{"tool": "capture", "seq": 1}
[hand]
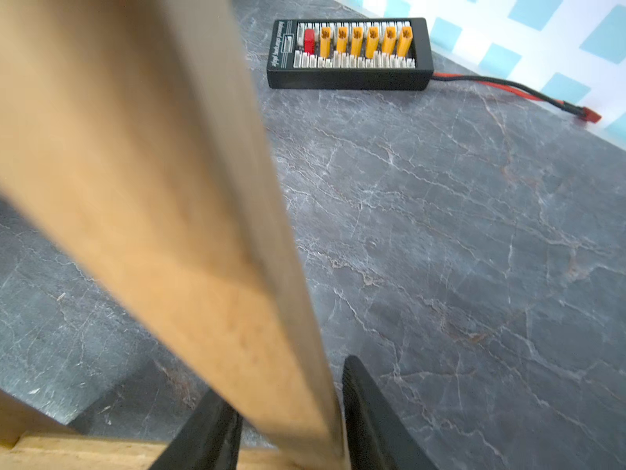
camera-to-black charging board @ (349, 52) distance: 25 centimetres
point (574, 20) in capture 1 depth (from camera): 22 centimetres
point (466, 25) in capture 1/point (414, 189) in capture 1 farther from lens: point (466, 25) in capture 1
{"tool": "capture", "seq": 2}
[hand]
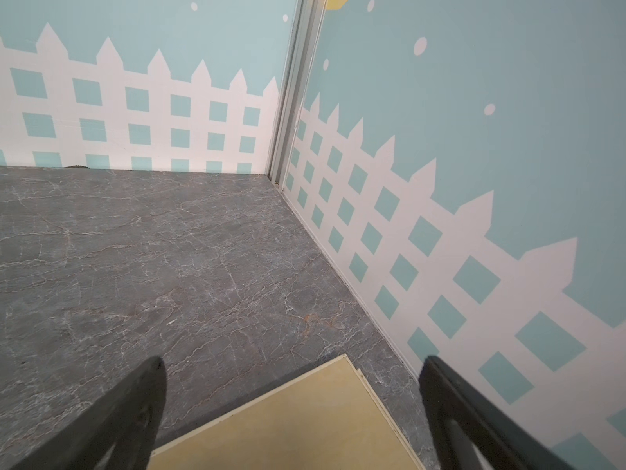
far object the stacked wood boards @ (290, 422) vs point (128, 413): the stacked wood boards @ (290, 422)
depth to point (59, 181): 33 centimetres
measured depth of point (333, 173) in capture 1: 23 centimetres
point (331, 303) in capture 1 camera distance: 19 centimetres
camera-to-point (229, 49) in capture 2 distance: 41 centimetres
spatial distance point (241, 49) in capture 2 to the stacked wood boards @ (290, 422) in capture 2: 48 centimetres
